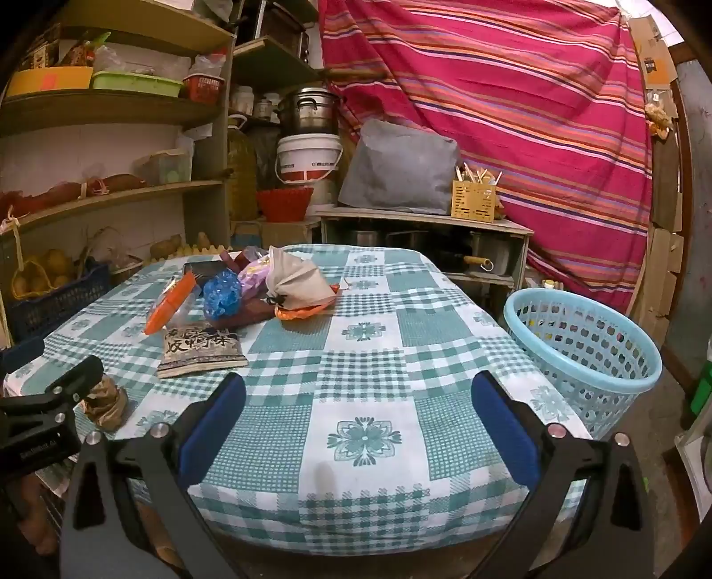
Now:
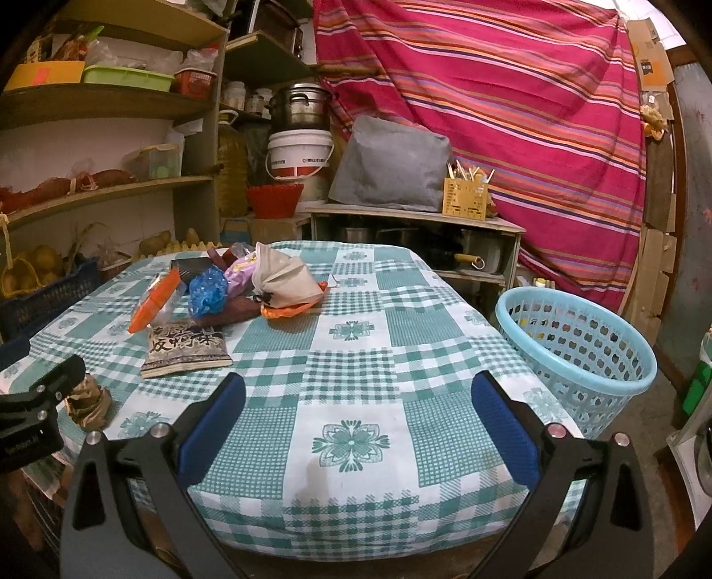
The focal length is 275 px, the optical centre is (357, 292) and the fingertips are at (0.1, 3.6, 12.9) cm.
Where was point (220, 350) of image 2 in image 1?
[236, 350]
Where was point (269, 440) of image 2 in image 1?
[285, 437]
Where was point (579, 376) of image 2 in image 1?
[585, 374]
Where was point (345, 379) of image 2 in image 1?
[358, 378]
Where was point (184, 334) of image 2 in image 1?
[200, 336]
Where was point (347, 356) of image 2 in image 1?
[360, 356]
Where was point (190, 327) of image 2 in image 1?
[205, 329]
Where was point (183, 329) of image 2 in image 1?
[198, 331]
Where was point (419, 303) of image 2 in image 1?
[430, 304]
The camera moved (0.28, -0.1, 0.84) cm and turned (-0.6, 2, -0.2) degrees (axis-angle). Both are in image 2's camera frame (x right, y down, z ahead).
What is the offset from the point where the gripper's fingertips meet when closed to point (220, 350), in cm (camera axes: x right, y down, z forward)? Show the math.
Same point in image 1: (236, 350)
Lens distortion: too large to triangulate
Depth by eye: about 23.7 cm
Right of the camera: about -13.2 cm
Down from the camera: about 5.6 cm
From the fingertips = (right, down, depth) - fingertips = (-13.2, 5.6, 23.7) - (0.1, 3.6, 12.9) = (-13.3, 2.0, 10.8) cm
Would the fingertips close on that exact spot? no
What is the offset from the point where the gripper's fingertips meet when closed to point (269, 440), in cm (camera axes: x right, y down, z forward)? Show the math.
Same point in image 1: (285, 437)
Lens distortion: too large to triangulate
Depth by eye: about 15.7 cm
Right of the camera: about -5.8 cm
Down from the camera: about 9.9 cm
From the fingertips = (right, down, depth) - fingertips = (-5.8, 9.9, 15.7) - (0.1, 3.6, 12.9) = (-5.9, 6.3, 2.8) cm
Would the fingertips close on that exact spot? no
